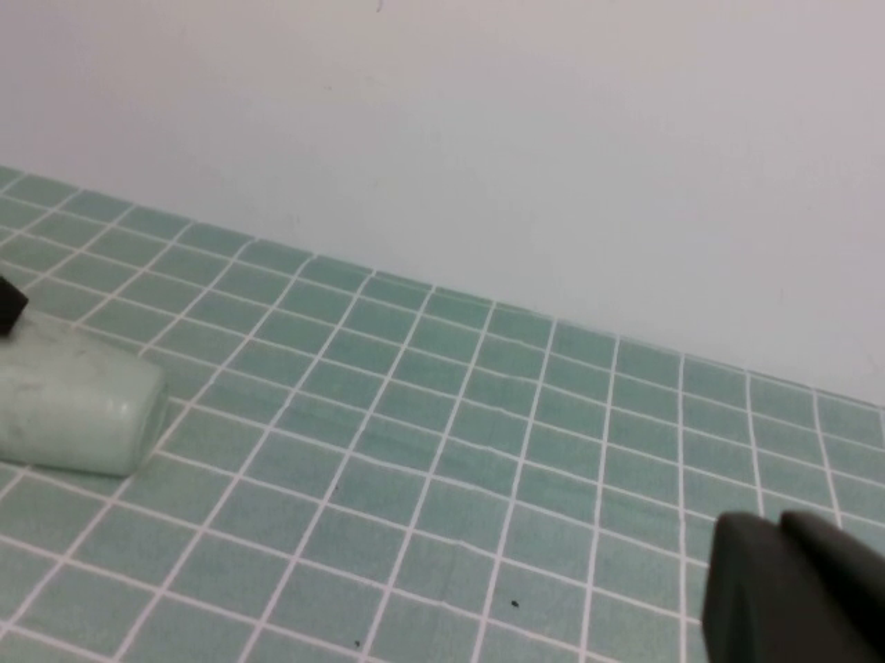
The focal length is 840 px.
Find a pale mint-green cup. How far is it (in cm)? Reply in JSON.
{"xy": [80, 401], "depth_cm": 42.6}
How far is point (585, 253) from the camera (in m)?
0.605
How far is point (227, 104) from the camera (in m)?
0.603
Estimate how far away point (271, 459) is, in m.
0.466
